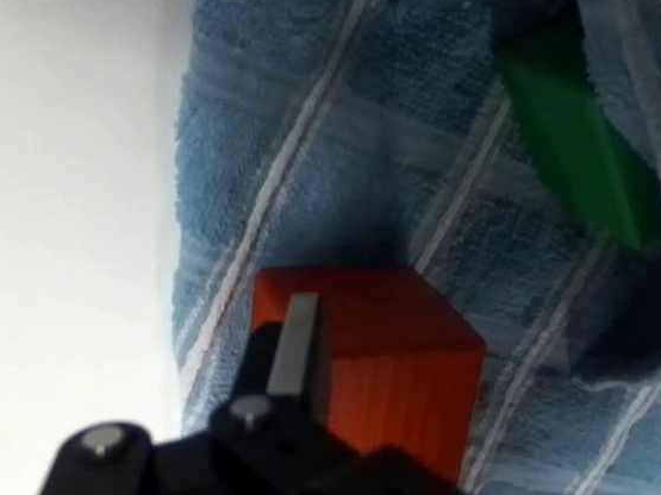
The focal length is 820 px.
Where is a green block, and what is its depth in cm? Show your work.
Location: (597, 175)
Edge pixels: (527, 32), (631, 246)
Size in pixels = √((631 − 527)² + (246 − 32)²) = 238 px
True size ≈ 6.4 cm
Distance = focal length × true size ÷ size in pixels = 820 × 6.4 ÷ 238 = 22.1 cm
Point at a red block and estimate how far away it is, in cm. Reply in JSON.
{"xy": [401, 344], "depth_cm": 20.3}
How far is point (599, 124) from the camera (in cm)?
19.5
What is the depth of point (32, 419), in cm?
23.2
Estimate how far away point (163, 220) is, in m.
0.22
